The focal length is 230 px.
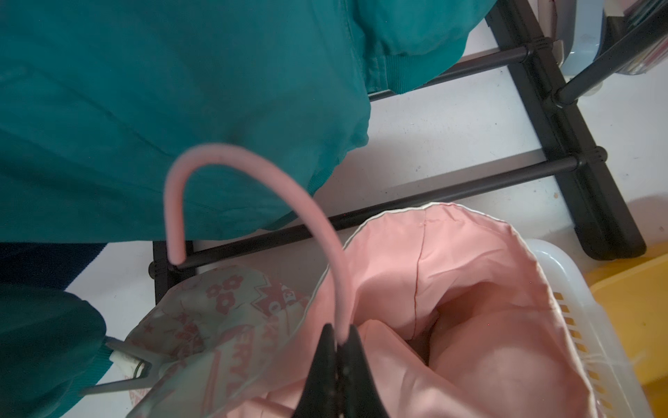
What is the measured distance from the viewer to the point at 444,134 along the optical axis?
1.116 ft

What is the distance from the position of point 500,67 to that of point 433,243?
12.48 inches

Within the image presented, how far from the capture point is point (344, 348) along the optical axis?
0.076 meters

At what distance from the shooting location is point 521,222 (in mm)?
312

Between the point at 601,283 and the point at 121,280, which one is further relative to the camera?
the point at 121,280

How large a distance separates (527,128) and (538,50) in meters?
0.096

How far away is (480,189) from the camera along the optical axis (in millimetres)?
296

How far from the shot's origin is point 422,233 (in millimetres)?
166

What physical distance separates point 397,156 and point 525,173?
0.519ft

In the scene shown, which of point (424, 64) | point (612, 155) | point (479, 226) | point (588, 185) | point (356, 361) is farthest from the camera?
point (612, 155)

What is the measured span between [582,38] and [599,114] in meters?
0.103

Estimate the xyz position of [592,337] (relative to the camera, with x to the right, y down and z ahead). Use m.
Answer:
(0.219, 0.105, 0.198)

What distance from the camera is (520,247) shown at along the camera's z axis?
5.71 inches

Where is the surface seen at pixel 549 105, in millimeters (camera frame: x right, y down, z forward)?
(288, -126, 314)

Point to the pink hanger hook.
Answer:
[284,185]

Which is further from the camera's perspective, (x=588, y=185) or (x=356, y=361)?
(x=588, y=185)

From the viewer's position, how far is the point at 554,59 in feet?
1.033

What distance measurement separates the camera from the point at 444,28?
0.542 ft
